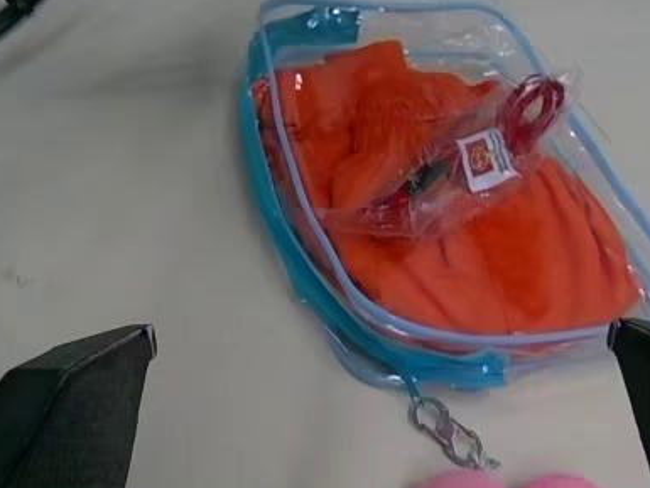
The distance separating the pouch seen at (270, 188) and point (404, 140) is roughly 8 centimeters.
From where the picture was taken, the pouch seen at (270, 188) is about 31 centimeters away.
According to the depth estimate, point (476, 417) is 27 centimeters from the camera.
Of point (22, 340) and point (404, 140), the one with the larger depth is point (404, 140).
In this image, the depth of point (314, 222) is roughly 30 centimeters.
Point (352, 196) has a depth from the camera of 31 centimeters.
